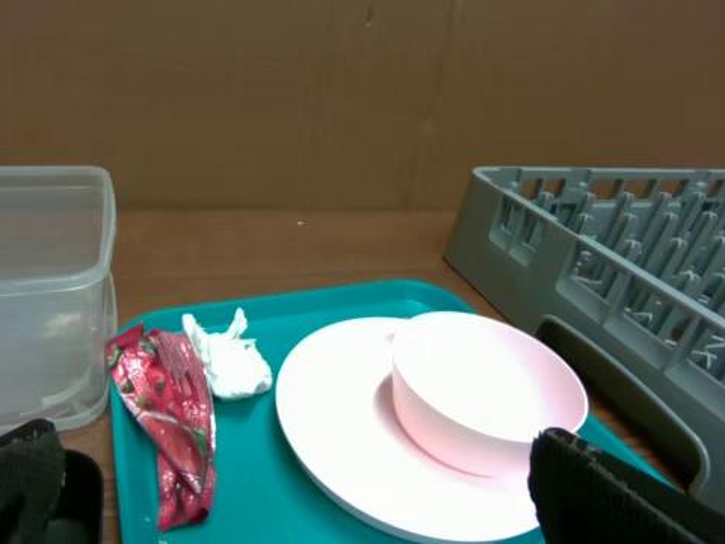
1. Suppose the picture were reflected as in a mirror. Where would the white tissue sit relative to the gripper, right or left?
right
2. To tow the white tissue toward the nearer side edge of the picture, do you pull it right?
no
